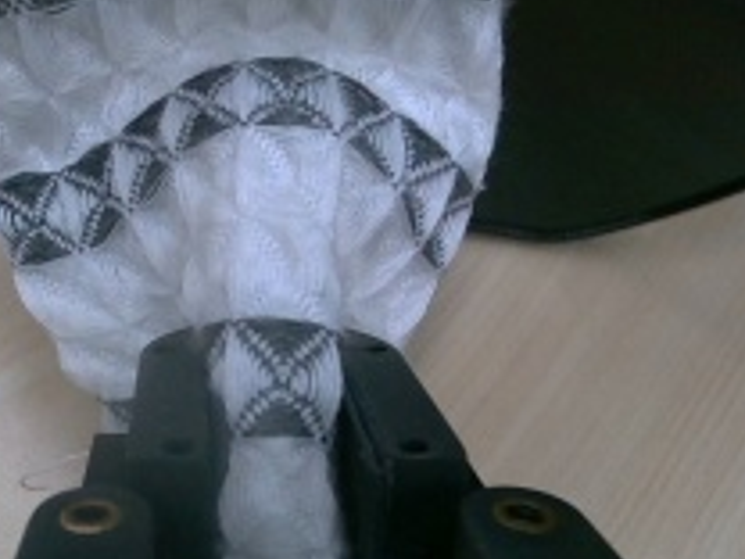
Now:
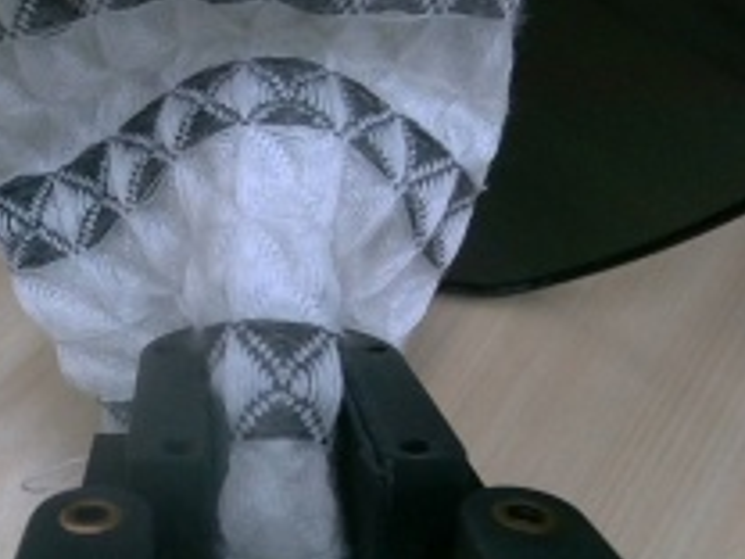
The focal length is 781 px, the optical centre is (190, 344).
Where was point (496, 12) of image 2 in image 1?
moved
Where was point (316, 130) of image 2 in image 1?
moved
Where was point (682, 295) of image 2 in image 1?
out of view
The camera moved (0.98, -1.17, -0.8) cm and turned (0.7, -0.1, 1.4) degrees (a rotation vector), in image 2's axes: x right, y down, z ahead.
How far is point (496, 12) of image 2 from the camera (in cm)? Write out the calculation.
Match in image 1: it moved, so can't triangulate
Estimated depth: about 9.5 cm
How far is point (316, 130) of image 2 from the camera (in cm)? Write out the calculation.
Match in image 1: it moved, so can't triangulate
Estimated depth: about 9.3 cm
